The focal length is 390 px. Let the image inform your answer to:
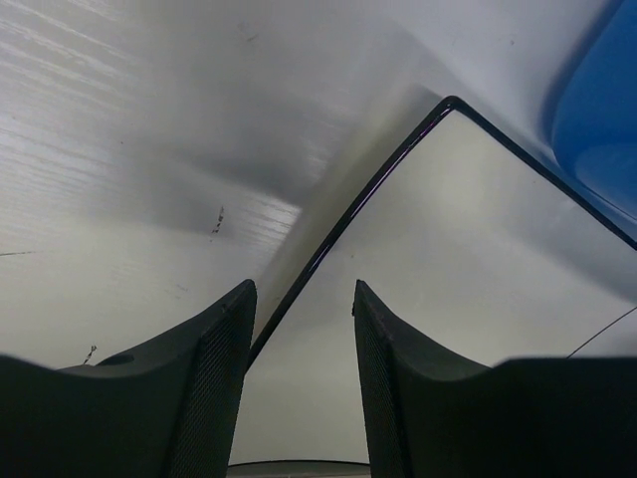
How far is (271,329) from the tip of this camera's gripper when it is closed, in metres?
0.05

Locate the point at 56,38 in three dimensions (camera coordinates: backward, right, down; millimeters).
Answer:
(-110, -75, -58)

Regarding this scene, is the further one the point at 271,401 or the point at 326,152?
the point at 271,401

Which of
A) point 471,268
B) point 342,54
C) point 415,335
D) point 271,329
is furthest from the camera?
point 471,268

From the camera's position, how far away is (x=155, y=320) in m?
0.17

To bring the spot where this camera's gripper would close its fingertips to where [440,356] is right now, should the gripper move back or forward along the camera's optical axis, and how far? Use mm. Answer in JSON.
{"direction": "back", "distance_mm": 71}

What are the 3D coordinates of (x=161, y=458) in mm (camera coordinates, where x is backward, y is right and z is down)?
(-66, -27, 37)

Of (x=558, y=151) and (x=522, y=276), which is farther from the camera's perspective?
(x=522, y=276)

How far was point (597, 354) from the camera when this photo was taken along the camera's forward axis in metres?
0.30

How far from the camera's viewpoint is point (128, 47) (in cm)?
11.6

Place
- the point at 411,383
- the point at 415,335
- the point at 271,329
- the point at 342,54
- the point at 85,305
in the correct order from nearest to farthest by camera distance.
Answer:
the point at 411,383, the point at 415,335, the point at 342,54, the point at 85,305, the point at 271,329

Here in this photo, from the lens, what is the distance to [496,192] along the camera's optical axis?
0.19 m

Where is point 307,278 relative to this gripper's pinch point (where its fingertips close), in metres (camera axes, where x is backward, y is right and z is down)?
(-0.026, 0.001, -0.001)

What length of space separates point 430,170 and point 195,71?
4.01 inches

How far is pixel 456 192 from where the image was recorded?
0.591 ft

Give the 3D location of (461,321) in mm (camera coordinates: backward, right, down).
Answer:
(-233, 85, 47)

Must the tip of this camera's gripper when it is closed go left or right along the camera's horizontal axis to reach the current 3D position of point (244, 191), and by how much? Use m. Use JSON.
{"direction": "left", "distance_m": 0.023}

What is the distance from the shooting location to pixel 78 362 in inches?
6.82

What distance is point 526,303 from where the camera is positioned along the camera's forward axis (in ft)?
0.79

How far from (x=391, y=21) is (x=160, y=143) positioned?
0.09 meters

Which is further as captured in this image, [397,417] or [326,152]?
[326,152]

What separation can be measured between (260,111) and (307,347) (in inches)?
4.90

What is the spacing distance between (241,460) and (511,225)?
0.705ft

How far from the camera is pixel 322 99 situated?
14.0 centimetres

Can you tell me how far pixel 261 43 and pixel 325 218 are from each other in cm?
7.2

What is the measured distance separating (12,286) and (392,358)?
148 mm

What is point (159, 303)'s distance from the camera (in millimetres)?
168
